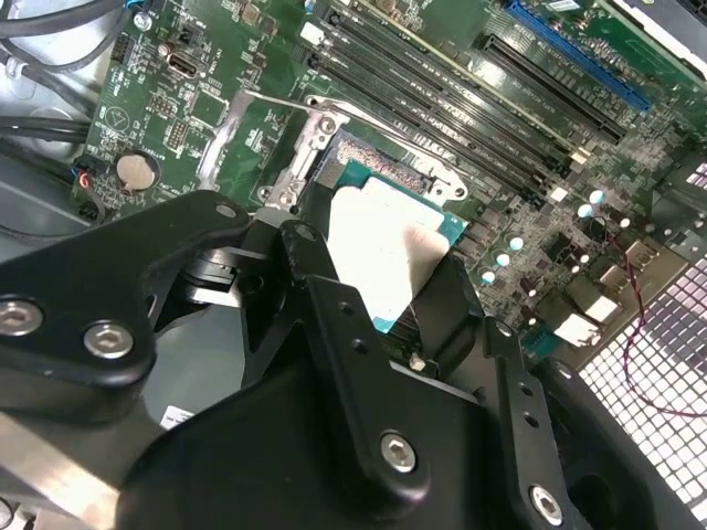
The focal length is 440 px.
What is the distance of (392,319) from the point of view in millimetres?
159

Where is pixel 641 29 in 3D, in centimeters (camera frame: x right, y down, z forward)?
(10.0, -8.1, 15.0)

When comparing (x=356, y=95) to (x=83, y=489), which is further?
(x=356, y=95)

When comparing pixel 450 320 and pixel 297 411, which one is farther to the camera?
pixel 450 320

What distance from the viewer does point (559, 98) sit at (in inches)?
8.59

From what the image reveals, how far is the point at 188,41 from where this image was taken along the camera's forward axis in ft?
0.689

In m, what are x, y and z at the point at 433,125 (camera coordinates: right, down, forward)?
(0.043, -0.073, 0.230)

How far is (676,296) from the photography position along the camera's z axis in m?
0.229

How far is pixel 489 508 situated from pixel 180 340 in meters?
0.184

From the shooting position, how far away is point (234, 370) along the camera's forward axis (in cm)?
22.2

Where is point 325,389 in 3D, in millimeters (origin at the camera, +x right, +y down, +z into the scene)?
(-4, 21, 72)

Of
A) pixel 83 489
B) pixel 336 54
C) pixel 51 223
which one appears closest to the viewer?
pixel 83 489

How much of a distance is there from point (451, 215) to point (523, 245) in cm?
14.2

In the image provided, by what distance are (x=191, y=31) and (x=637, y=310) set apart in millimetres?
279

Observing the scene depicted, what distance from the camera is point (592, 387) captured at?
25.1cm

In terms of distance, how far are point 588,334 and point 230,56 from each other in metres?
0.253

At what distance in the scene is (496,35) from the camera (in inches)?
8.08

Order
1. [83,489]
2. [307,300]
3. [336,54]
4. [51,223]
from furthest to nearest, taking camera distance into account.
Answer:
1. [51,223]
2. [336,54]
3. [307,300]
4. [83,489]

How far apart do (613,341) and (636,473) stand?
19.0 cm

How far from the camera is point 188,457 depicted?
5.6cm

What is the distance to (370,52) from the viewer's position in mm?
212

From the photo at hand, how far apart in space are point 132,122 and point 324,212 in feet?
0.518

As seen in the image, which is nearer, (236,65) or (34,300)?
(34,300)
